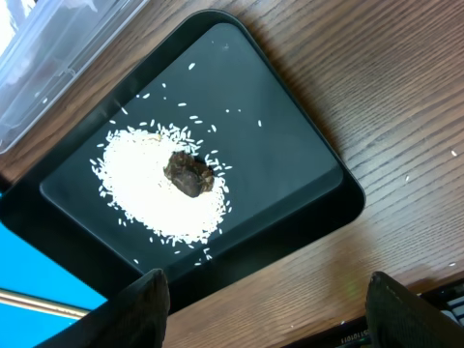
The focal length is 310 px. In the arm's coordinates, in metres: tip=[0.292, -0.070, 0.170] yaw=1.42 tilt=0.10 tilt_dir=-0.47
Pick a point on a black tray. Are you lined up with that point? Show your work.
Black tray: at (295, 196)
Going straight down, the gripper lands at: (274, 105)
Offset right in the picture ≈ 0.020 m
Offset up in the picture ≈ -0.086 m
Picture right, in the arm's axes = (cos(yaw), sin(yaw)) = (cos(1.42), sin(1.42)) = (0.150, 0.989)
Picture up, in the arm's axes = (-sin(yaw), cos(yaw)) = (-0.989, 0.150)
Move = offset right × picture right + offset up × picture up = 0.020 × (0.150, 0.989) + (-0.086) × (-0.989, 0.150) = (0.088, 0.007) m
Target = tip + move = (0.292, -0.070) + (0.088, 0.007) = (0.380, -0.063) m
Distance to move = √(0.088² + 0.007²) = 0.088 m
Lined up (within 0.02 m)? 0.088 ≥ 0.02, so no
